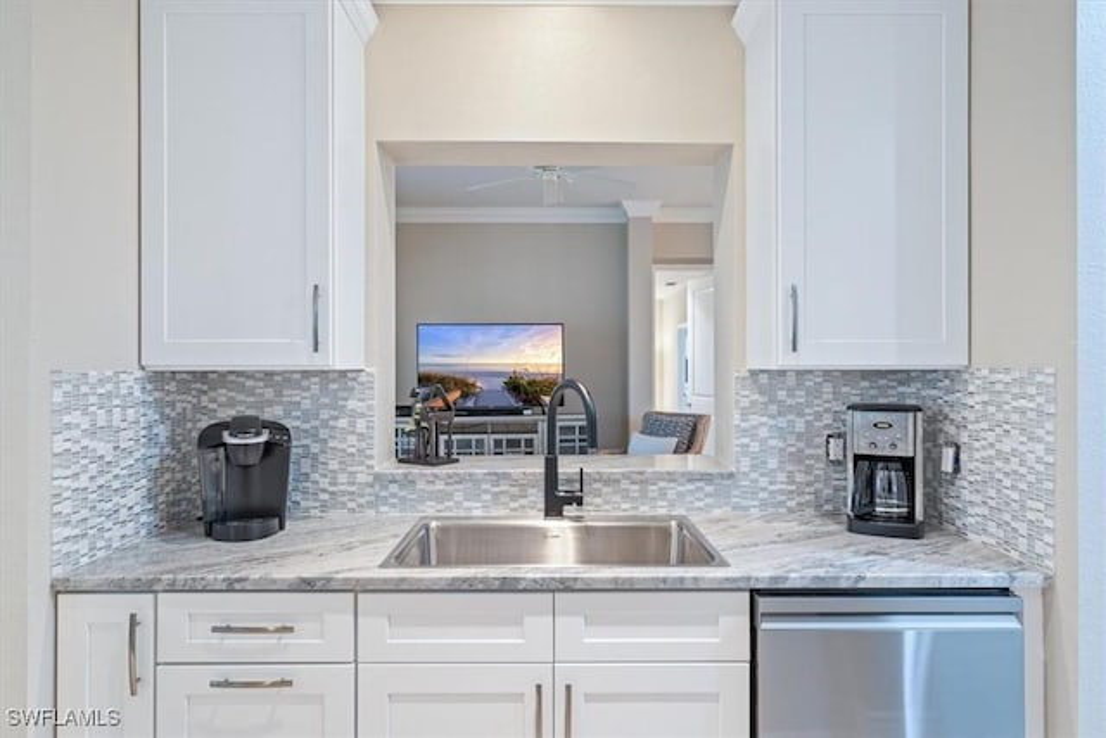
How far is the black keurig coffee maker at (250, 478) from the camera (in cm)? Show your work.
Edge pixels: (243, 415), (243, 541)
True size ≈ 33.3 cm
Apparent size = 541 − 415 = 126 px
Focal length ≈ 710 px
Depth = focal length × true size ÷ apparent size = 710 × 33.3 ÷ 126 = 187.6 cm
